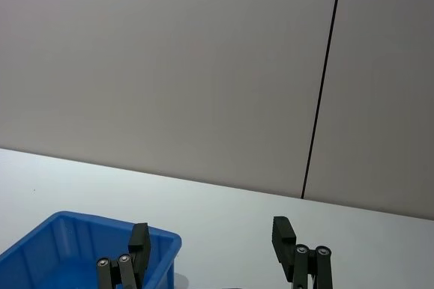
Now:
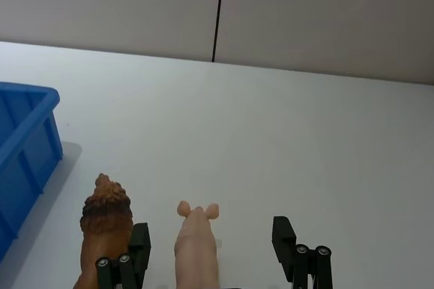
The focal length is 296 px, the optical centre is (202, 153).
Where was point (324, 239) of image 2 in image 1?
out of view
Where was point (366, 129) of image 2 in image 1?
out of view
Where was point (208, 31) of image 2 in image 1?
[298, 172]
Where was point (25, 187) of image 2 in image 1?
out of view
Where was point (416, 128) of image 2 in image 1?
out of view
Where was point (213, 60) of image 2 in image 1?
[302, 196]
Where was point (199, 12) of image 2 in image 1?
[291, 157]
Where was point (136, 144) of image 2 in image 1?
[234, 283]
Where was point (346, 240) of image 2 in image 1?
out of view
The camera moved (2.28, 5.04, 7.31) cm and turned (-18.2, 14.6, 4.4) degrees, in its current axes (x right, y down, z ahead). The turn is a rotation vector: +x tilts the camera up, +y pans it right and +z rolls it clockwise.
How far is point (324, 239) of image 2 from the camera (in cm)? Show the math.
Same point in image 1: out of view, so can't triangulate
Estimated depth: about 25.8 cm
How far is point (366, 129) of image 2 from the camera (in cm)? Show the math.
Same point in image 1: out of view, so can't triangulate
Estimated depth: about 38.6 cm
